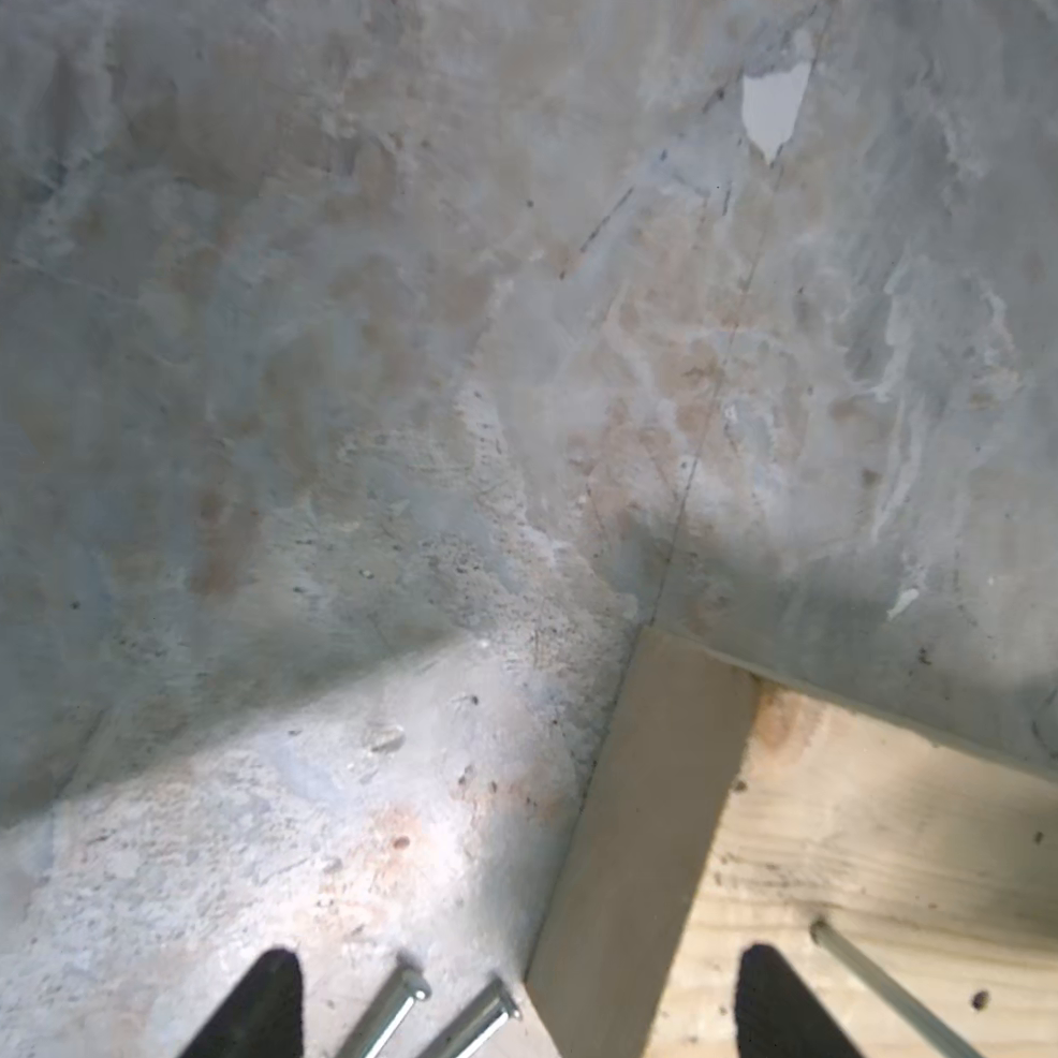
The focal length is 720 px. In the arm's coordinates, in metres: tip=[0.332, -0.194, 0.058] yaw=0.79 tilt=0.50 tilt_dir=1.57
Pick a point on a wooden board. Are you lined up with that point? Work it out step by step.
Wooden board: pixel (773, 807)
Going straight down, the gripper lands at: (428, 805)
Gap right in the image ≈ 0.052 m
Gap up in the image ≈ 0.007 m
Image right, in the arm's axes = (cos(yaw), sin(yaw)) = (cos(0.79), sin(0.79)) = (0.704, 0.710)
Image up, in the arm's axes = (-sin(yaw), cos(yaw)) = (-0.710, 0.704)
Move = gap right × image right + gap up × image up = 0.052 × (0.704, 0.710) + 0.007 × (-0.710, 0.704) = (0.032, 0.042) m
Target = tip + move = (0.332, -0.194) + (0.032, 0.042) = (0.364, -0.152) m
Distance to move = √(0.032² + 0.042²) = 0.053 m
Lined up (within 0.02 m)? 0.053 ≥ 0.02, so no
